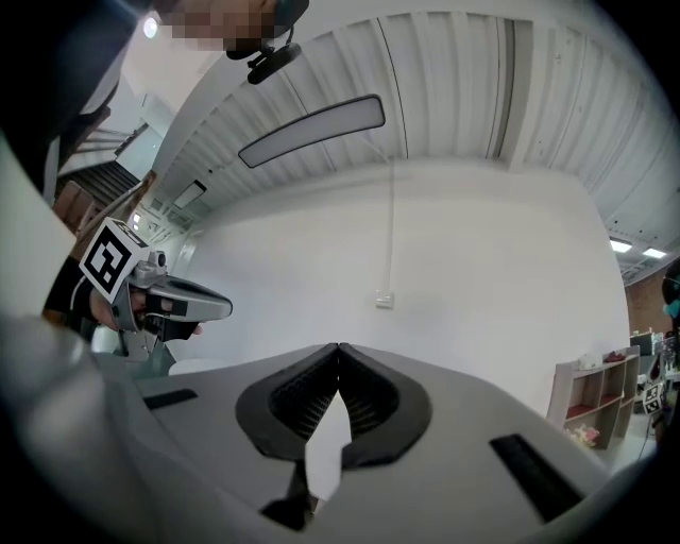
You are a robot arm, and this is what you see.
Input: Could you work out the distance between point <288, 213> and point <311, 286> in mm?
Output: 828 mm
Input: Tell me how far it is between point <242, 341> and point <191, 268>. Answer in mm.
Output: 1830 mm
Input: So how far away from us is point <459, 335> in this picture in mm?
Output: 622 mm
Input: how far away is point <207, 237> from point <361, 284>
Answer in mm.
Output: 2549 mm
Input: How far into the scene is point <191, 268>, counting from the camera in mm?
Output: 1942 mm
